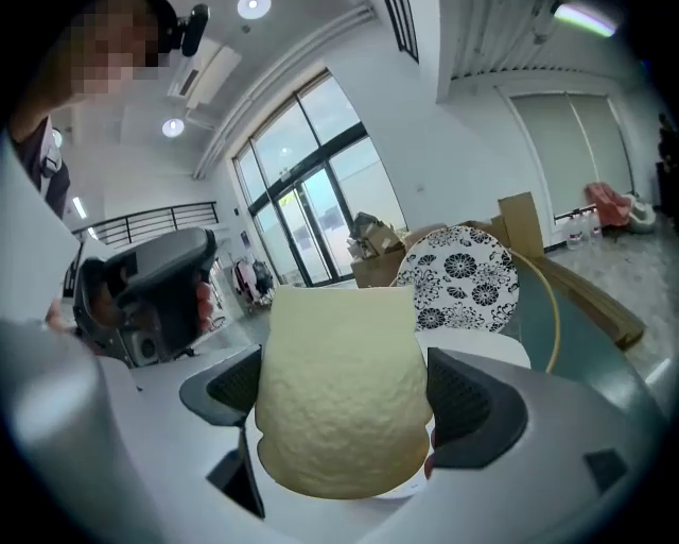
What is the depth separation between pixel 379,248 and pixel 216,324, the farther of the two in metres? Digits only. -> 2.32
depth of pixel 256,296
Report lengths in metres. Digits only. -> 3.63
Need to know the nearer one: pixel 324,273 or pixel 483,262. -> pixel 483,262
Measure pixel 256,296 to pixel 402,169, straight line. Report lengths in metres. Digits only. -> 3.99
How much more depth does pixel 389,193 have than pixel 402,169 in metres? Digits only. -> 0.44
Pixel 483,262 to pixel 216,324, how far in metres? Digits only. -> 6.27
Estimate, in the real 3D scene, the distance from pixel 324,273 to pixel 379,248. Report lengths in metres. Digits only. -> 1.84
